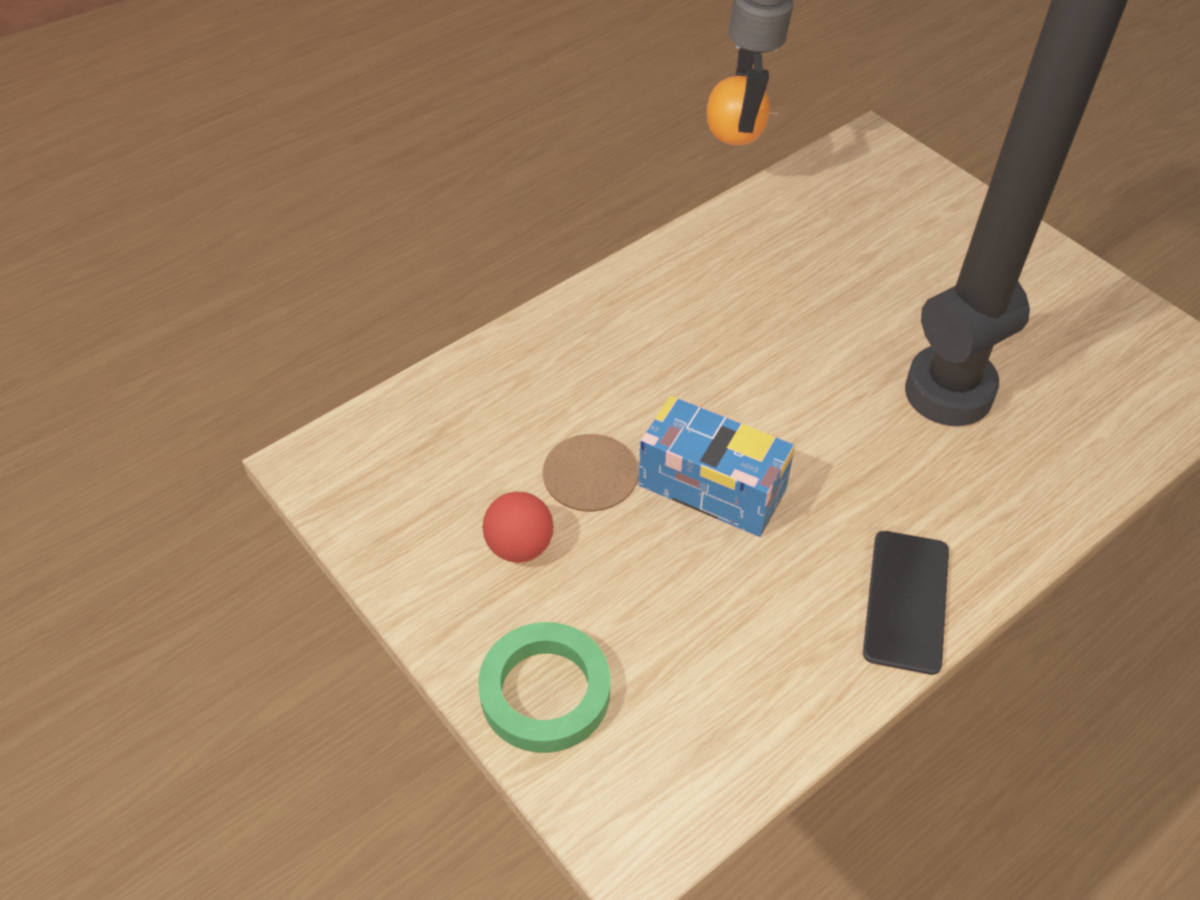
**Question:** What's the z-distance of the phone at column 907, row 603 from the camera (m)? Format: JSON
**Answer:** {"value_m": 1.12}

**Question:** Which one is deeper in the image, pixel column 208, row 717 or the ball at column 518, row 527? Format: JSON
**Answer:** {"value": "pixel column 208, row 717"}

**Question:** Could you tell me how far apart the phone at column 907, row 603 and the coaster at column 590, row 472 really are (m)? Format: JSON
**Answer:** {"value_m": 0.33}

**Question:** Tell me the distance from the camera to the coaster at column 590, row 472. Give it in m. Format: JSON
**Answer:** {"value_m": 1.22}

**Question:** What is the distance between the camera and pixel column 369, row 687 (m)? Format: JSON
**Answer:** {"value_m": 2.07}

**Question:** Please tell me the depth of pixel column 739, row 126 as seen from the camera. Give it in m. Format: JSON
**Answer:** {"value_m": 1.34}

